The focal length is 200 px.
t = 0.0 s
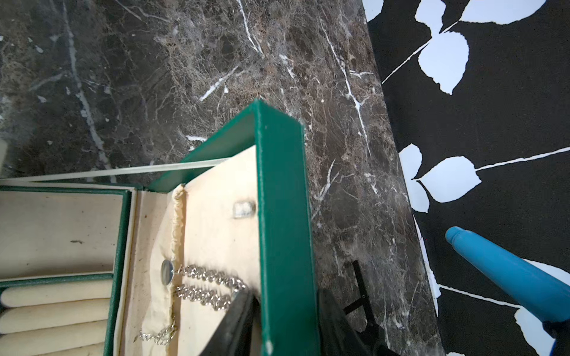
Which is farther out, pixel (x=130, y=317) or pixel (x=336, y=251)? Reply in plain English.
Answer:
Pixel (x=336, y=251) is further away.
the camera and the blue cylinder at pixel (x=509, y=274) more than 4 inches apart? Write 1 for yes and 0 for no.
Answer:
1
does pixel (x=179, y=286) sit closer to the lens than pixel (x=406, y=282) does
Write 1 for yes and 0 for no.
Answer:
1
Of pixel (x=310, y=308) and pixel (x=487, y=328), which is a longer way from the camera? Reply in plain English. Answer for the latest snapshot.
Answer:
Pixel (x=487, y=328), it's more distant.
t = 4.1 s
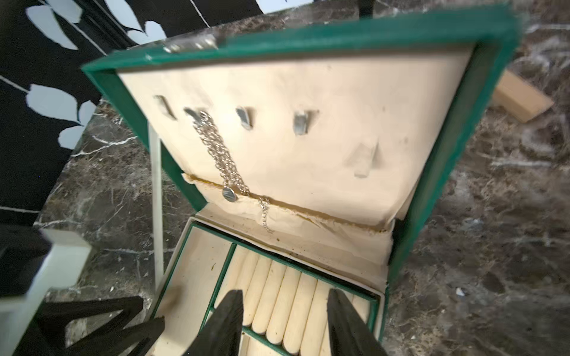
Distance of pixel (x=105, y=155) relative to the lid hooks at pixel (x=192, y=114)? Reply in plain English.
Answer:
17.8 inches or so.
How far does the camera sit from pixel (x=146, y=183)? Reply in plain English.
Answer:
Pixel (x=146, y=183) sits about 15.1 inches away.
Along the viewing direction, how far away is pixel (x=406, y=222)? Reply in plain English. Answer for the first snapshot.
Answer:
Approximately 15.5 inches.
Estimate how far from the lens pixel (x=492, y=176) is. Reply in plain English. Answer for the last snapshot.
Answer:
The depth is 8.7 inches.
